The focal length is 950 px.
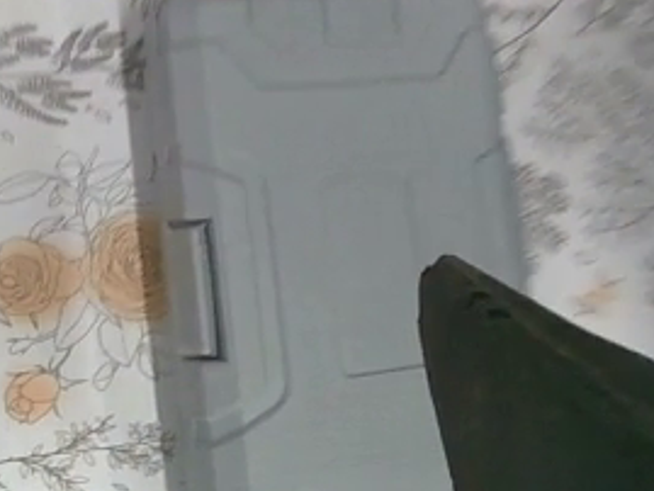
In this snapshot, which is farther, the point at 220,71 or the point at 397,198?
the point at 397,198

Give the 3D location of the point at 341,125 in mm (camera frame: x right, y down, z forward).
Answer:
(4, -39, 306)

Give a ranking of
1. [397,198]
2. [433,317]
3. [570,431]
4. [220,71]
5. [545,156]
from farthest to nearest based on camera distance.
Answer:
[545,156]
[397,198]
[220,71]
[433,317]
[570,431]

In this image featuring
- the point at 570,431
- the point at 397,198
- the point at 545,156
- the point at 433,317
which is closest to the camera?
the point at 570,431

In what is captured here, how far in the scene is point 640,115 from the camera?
16.28 inches

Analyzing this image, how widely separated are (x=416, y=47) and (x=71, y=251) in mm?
135

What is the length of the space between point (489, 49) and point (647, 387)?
0.25 metres

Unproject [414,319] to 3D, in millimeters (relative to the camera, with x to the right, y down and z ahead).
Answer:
(27, 23, 314)

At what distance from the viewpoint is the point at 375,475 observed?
0.31m

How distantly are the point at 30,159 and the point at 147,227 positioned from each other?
47 millimetres

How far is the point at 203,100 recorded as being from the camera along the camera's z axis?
0.29m

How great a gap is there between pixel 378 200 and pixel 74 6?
12.6 cm

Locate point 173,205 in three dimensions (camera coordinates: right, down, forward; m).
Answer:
(-0.048, -0.013, 0.295)

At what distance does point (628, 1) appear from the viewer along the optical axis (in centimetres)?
41.4

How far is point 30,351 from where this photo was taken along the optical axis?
1.018ft

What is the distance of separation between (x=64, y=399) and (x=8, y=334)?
2.9cm

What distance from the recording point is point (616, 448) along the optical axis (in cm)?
9.5

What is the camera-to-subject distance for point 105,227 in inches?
12.67

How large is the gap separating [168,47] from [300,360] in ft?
0.35

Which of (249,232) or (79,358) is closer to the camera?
(249,232)

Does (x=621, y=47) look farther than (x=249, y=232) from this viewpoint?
Yes

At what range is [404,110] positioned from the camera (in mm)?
316

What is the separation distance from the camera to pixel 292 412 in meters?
0.30
